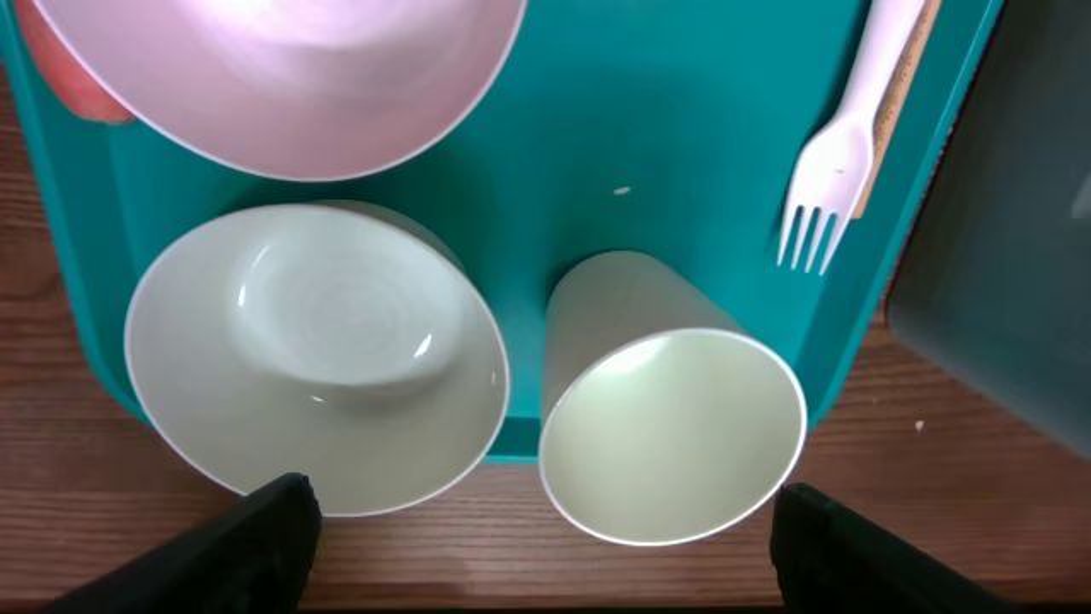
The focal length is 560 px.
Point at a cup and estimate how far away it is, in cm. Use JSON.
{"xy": [675, 406], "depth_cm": 20.6}
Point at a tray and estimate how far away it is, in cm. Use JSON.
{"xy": [660, 99], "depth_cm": 19.3}
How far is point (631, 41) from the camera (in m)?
0.184
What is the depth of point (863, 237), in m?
0.218
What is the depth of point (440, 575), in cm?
29.6
